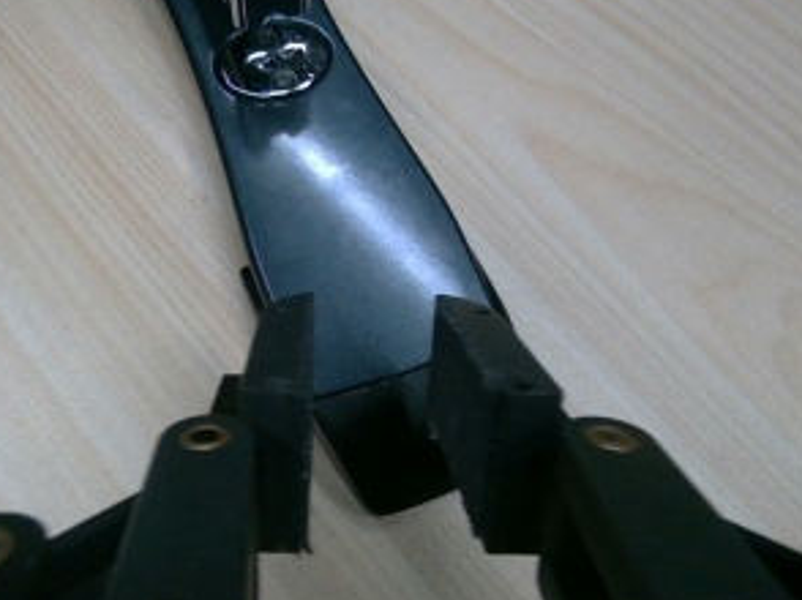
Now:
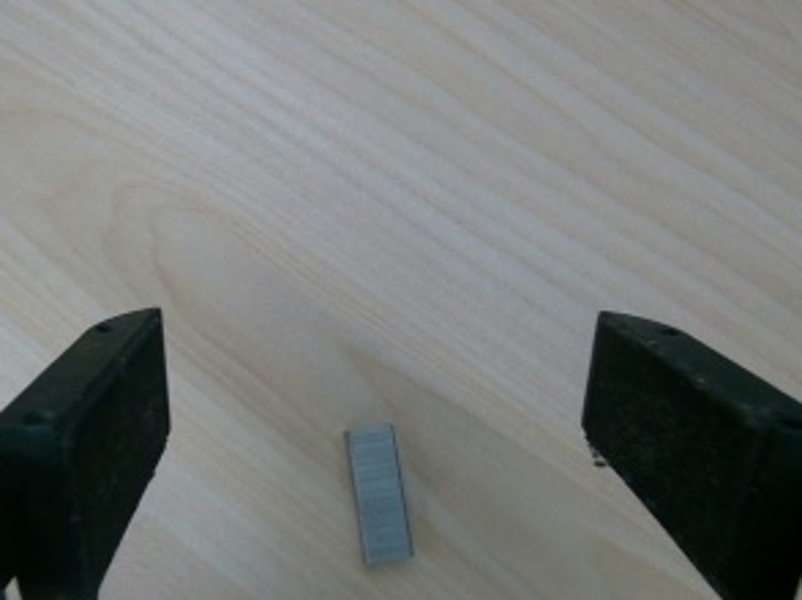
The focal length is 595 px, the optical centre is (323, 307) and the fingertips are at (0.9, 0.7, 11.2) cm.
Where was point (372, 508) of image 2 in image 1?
out of view
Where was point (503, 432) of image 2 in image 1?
out of view
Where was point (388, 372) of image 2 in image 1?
out of view
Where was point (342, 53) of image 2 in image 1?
out of view
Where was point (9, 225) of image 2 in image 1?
[660, 307]
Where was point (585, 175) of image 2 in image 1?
out of view
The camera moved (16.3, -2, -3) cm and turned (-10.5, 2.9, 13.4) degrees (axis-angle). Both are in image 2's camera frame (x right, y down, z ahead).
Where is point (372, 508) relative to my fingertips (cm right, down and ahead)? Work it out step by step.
Same point in image 1: out of view, so can't triangulate
Depth by eye: about 15.4 cm
Right of the camera = (x - centre x) * depth / focal length = (372 - 323) * 15.4 / 595 = 1.3 cm
Down from the camera = (y - centre y) * depth / focal length = (508 - 307) * 15.4 / 595 = 5.2 cm
From the fingertips = (right, down, depth) - fingertips = (1.3, 5.2, 15.4) - (0.9, 0.7, 11.2) = (0.4, 4.5, 4.2) cm
Between the fingers? no
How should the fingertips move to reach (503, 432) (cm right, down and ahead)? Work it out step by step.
Same point in image 1: out of view, so can't triangulate
Depth by eye: about 16.7 cm
Right of the camera = (x - centre x) * depth / focal length = (503 - 323) * 16.7 / 595 = 5.1 cm
Down from the camera = (y - centre y) * depth / focal length = (432 - 307) * 16.7 / 595 = 3.5 cm
From the fingertips = (right, down, depth) - fingertips = (5.1, 3.5, 16.7) - (0.9, 0.7, 11.2) = (4.2, 2.8, 5.5) cm
Between the fingers? no
